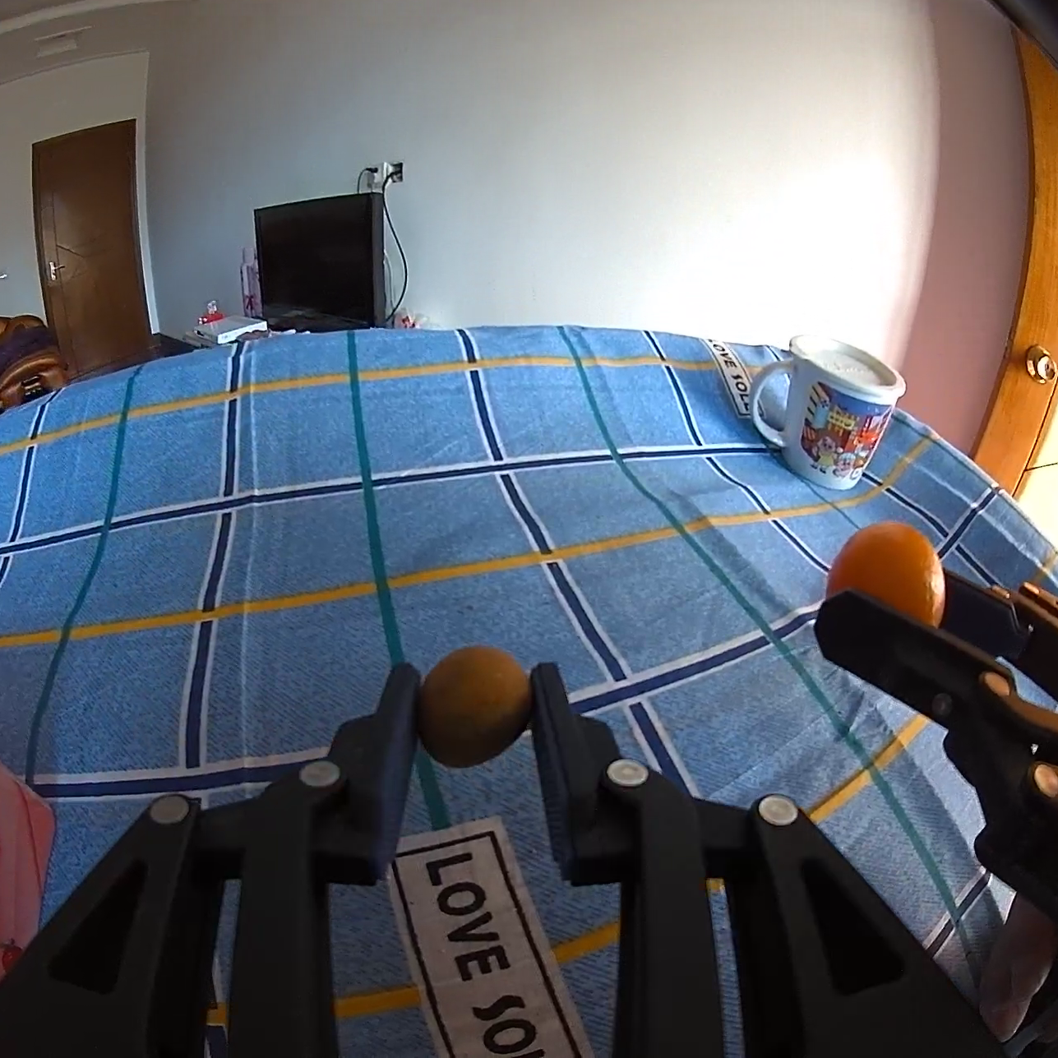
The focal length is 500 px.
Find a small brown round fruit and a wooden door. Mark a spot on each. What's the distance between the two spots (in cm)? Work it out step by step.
Small brown round fruit: at (474, 705), depth: about 10.3 cm
Wooden door: at (94, 245), depth: about 247.5 cm
Offset across the image: about 376.6 cm
Depth offset = 247.5 - 10.3 = 237.2 cm
Distance = sqrt(offset across the image^2 + depth offset^2) = sqrt(376.6^2 + 237.2^2) = 445.1 cm
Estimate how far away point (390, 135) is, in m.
1.18
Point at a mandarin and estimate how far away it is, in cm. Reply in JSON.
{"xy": [888, 571], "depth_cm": 8.8}
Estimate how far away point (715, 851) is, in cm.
6.2
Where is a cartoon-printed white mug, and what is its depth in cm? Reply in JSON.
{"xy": [830, 422], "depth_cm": 28.2}
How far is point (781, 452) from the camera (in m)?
0.35
